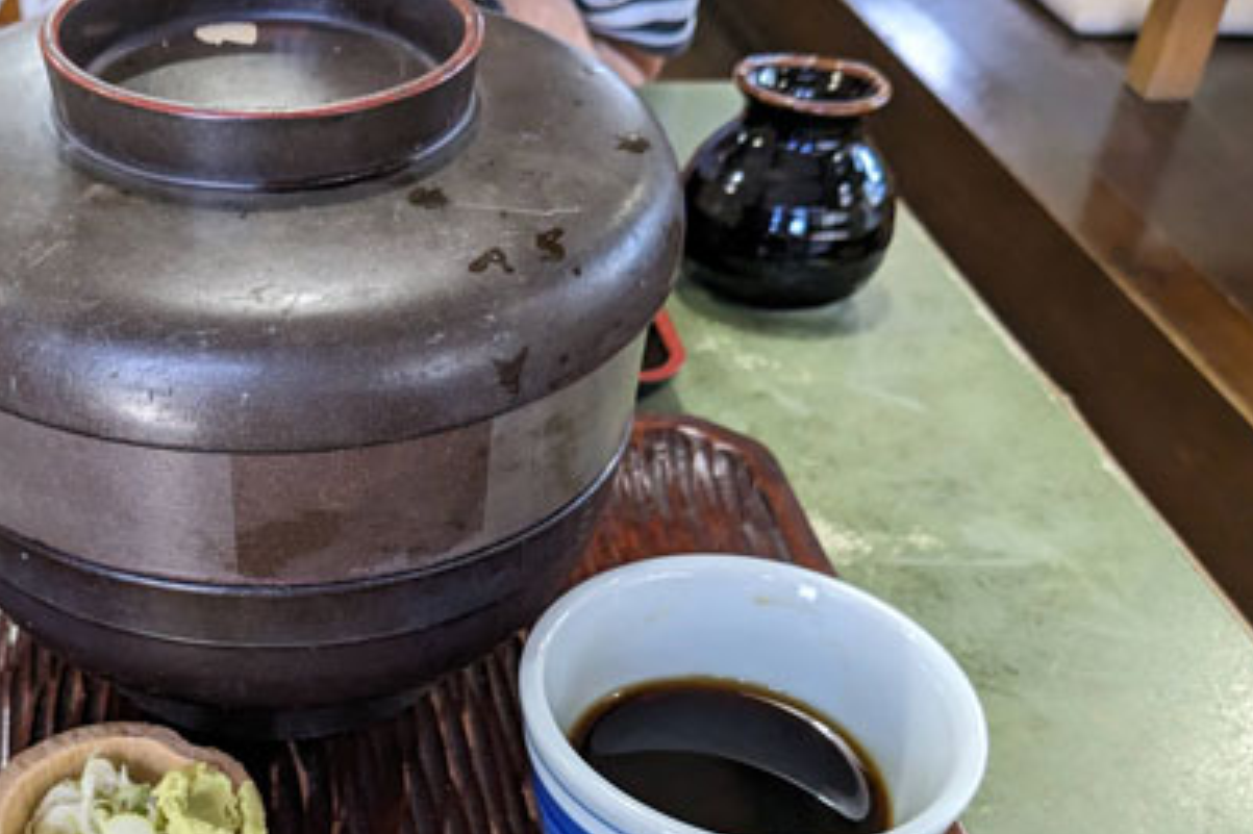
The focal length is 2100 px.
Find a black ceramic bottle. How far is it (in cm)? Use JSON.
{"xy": [792, 185], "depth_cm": 61.8}
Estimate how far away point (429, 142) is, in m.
0.403
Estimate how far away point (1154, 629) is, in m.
0.526
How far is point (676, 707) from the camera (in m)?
0.450
